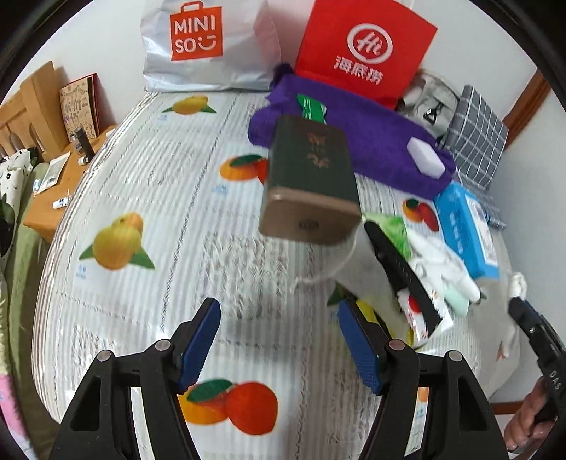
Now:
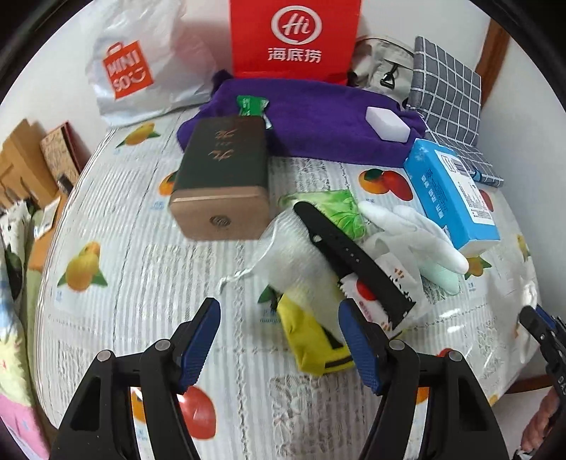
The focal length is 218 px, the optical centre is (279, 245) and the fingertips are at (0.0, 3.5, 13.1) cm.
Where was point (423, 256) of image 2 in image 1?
[449, 284]
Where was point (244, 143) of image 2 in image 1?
[336, 155]
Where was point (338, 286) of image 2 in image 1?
[395, 298]
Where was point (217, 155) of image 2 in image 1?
[315, 160]
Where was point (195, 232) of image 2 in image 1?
[275, 229]
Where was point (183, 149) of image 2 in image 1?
[250, 136]
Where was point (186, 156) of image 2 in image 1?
[276, 150]
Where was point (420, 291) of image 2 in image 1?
[445, 310]
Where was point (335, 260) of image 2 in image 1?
[394, 277]
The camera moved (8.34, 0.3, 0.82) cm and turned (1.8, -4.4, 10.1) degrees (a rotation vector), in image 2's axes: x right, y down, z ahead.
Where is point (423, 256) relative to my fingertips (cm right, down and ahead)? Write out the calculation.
Same point in image 1: (449, 284)
Lens distortion: too large to triangulate
Estimated depth: about 16.7 cm
Right of the camera: about 13.1 cm
Down from the camera: about 0.9 cm
From the fingertips = (right, down, depth) - fingertips = (13.1, 0.9, 16.7) - (0.0, 3.5, 13.1) = (13.1, -2.6, 3.6) cm
Between the fingers? no
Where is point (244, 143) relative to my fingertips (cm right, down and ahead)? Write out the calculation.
Same point in image 1: (336, 155)
Lens distortion: too large to triangulate
Estimated depth: about 17.5 cm
Right of the camera: about -3.1 cm
Down from the camera: about -9.0 cm
From the fingertips = (right, down, depth) - fingertips = (-3.1, -9.0, 17.5) - (0.0, 3.5, 13.1) = (-3.1, -12.5, 4.4) cm
Between the fingers? no
